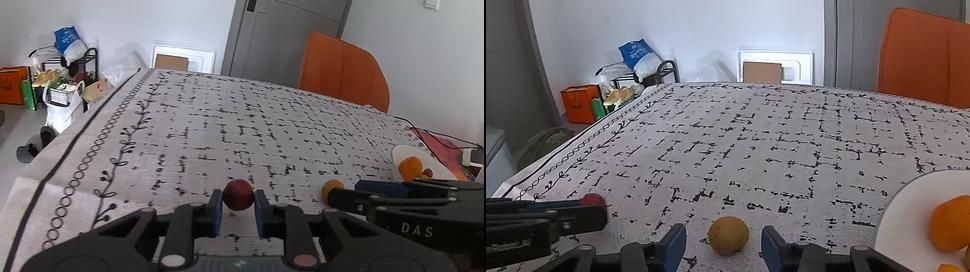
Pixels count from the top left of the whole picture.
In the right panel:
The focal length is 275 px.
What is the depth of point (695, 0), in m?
1.520
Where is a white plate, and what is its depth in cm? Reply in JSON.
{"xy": [906, 202], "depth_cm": 15.1}
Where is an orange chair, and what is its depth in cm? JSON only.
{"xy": [943, 62], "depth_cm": 49.3}
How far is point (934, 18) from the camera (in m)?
0.477
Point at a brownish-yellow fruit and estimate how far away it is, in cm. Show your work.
Pixel: (728, 235)
Edge pixels: (709, 242), (748, 227)
Size in pixels = sqrt((748 - 709)^2 + (242 - 227)^2) = 42 px
Actual size ≈ 2.8 cm
Depth = focal length * actual size / size in pixels = 275 * 2.8 / 42 = 18.3 cm
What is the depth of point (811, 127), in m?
0.306
